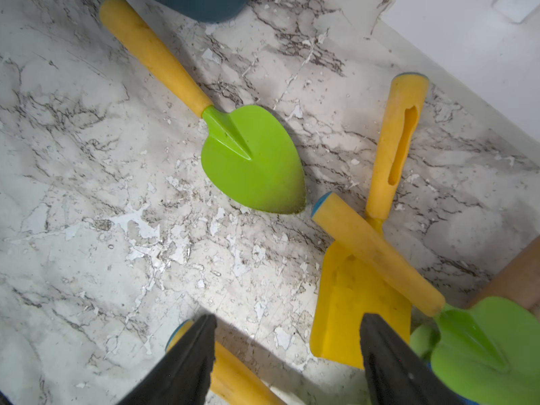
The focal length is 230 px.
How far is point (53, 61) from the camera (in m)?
0.211
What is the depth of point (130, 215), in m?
0.196
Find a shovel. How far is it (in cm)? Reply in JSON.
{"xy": [250, 161], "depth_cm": 19.2}
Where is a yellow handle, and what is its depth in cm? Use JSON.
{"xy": [122, 20], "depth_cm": 17.2}
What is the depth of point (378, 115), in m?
0.193
